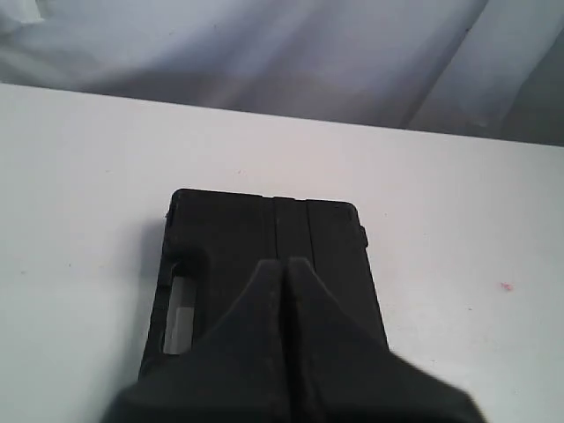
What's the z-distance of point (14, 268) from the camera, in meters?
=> About 0.445 meters.
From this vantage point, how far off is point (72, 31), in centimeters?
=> About 74.2 centimeters.
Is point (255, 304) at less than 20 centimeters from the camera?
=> Yes.
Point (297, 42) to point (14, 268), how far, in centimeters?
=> About 57.8 centimeters.
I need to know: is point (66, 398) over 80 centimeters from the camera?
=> No.
